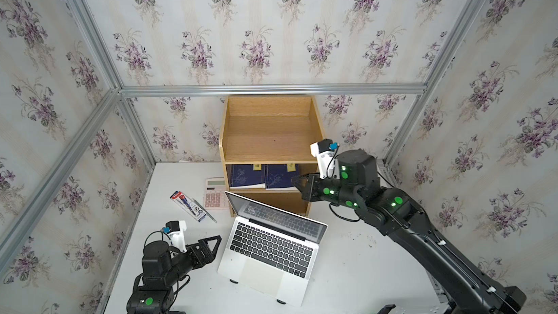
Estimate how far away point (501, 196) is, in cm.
72.0
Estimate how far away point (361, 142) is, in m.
1.20
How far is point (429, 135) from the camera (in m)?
1.00
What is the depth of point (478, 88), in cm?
78.8
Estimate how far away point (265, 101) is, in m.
0.90
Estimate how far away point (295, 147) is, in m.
0.83
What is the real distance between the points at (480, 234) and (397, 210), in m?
0.56
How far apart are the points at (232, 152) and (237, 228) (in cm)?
27.2
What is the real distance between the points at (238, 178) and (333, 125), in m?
0.53
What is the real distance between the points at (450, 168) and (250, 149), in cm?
73.1
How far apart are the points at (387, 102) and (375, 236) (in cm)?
56.1
